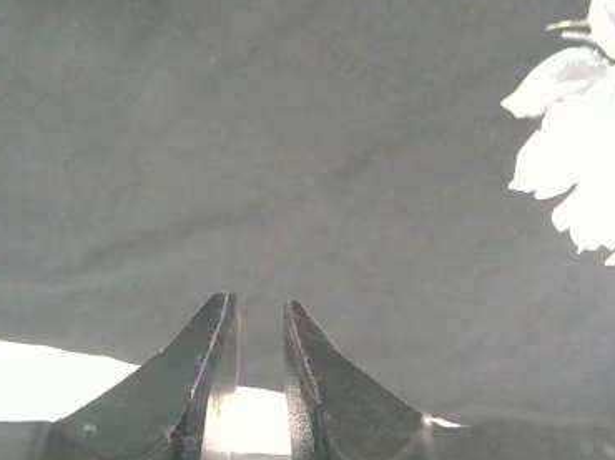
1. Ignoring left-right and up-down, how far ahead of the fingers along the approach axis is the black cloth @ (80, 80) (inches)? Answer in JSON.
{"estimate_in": 3.4}
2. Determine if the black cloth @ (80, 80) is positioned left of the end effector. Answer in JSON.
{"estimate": true}
